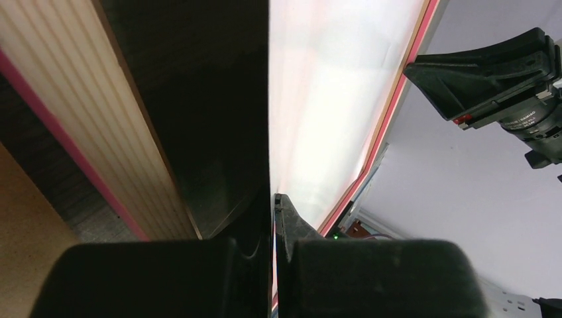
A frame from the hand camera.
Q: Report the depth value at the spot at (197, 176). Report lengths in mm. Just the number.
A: 110
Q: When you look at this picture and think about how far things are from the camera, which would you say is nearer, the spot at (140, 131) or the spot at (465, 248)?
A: spot at (140, 131)
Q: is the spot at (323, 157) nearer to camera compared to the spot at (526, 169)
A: Yes.
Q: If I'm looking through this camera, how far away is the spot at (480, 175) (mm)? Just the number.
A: 640
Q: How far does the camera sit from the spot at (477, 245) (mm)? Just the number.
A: 749
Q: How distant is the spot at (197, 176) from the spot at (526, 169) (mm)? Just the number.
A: 708
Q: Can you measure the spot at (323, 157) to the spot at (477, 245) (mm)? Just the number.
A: 732
